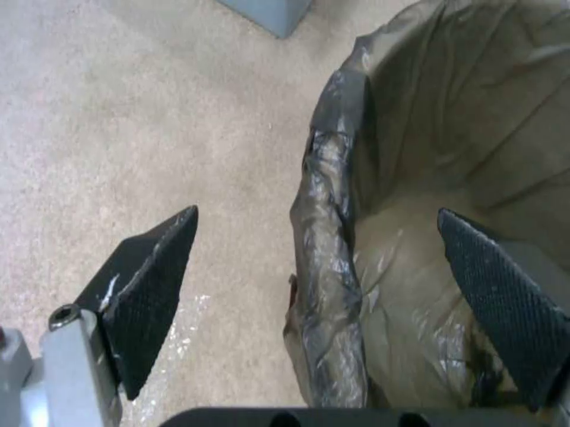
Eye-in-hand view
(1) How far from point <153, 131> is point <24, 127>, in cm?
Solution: Roughly 16.5 centimetres in a straight line.
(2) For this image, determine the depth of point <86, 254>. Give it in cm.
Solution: Maybe 33.3 centimetres.
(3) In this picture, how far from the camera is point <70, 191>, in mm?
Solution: That's 356 millimetres.
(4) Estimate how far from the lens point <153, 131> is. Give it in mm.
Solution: About 393 millimetres.
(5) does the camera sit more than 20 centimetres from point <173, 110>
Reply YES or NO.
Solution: YES
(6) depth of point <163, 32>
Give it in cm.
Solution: Looks like 45.0 centimetres.
